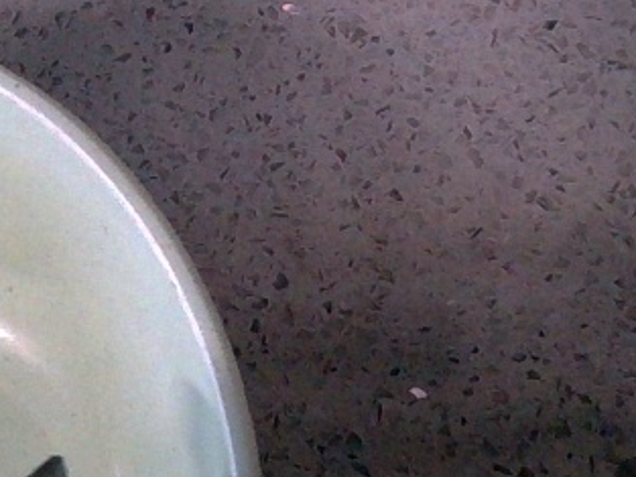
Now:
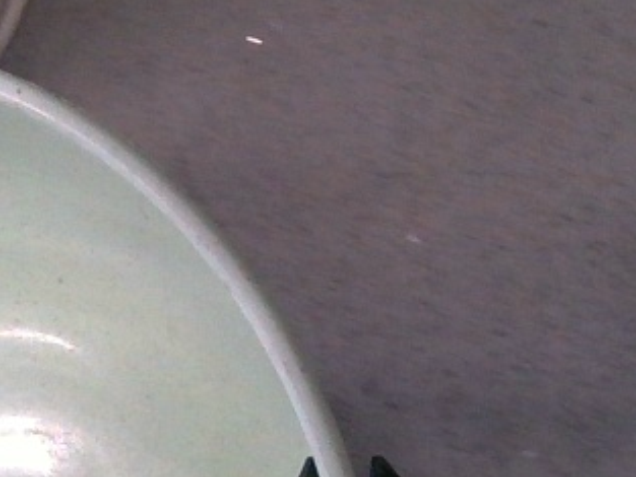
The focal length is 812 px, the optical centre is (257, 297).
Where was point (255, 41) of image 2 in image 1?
out of view
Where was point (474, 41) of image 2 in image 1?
out of view
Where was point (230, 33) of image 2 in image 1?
out of view
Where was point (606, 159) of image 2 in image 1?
out of view
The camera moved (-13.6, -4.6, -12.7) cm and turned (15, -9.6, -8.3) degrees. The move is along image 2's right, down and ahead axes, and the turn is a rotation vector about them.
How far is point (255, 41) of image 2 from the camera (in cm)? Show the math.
Same point in image 1: out of view, so can't triangulate
Depth ≈ 42.3 cm
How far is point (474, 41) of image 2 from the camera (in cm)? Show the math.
Same point in image 1: out of view, so can't triangulate
Depth ≈ 39.2 cm
